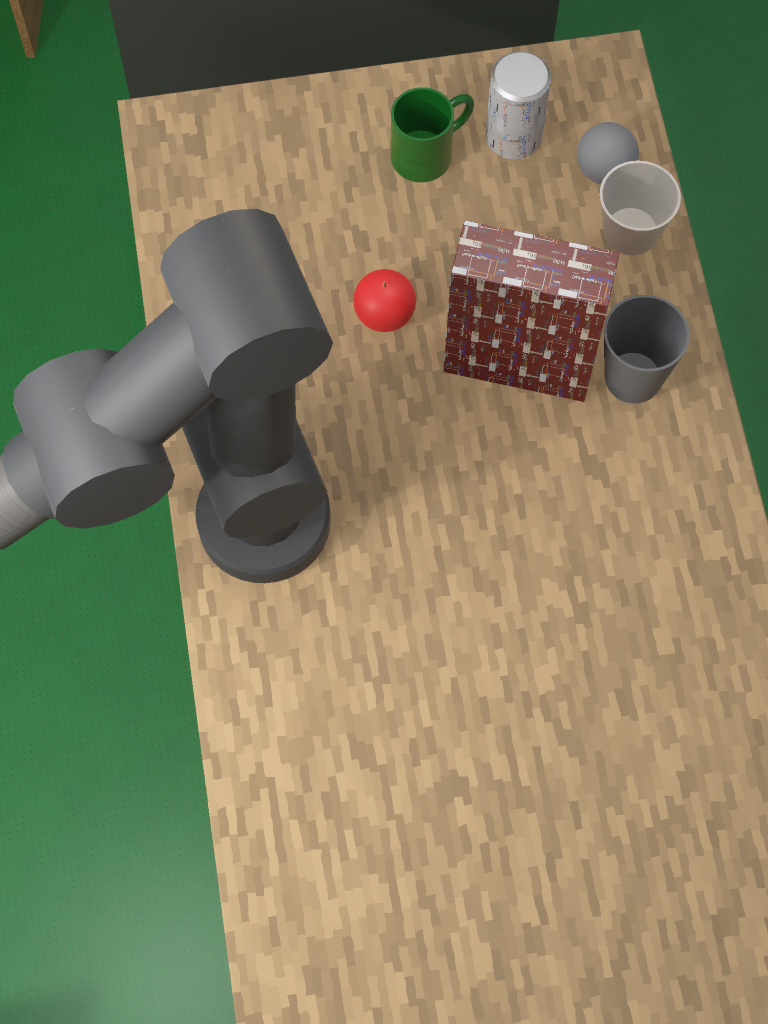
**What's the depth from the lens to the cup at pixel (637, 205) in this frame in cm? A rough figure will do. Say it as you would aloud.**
Two hundred four centimetres.

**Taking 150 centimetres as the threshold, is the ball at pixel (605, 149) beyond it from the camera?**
Yep.

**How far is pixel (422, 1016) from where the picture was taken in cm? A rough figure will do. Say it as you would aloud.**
One hundred seventy-two centimetres.

